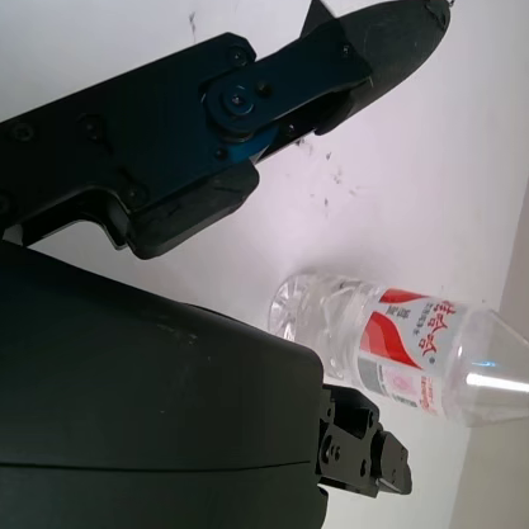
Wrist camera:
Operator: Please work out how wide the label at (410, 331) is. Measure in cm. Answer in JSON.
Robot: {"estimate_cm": 4.3}
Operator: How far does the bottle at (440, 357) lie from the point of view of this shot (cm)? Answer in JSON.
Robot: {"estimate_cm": 22.8}
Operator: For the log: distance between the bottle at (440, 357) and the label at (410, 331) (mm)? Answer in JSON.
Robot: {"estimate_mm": 19}
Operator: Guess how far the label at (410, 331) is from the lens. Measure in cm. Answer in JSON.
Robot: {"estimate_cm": 24.1}
